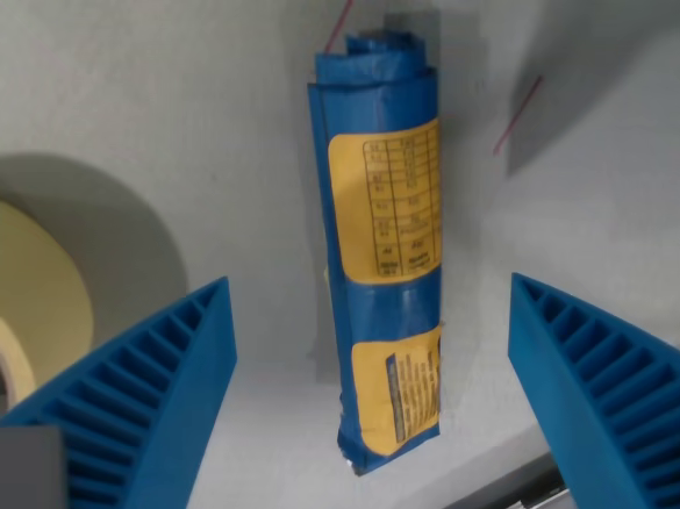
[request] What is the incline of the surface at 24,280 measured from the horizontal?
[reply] 89 deg.
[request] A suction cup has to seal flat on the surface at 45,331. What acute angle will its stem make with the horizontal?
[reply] 2 deg.
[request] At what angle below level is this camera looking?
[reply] 67 deg.
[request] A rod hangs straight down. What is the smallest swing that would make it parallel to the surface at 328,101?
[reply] 47 deg.
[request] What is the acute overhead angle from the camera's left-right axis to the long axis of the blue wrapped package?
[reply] 86 deg.
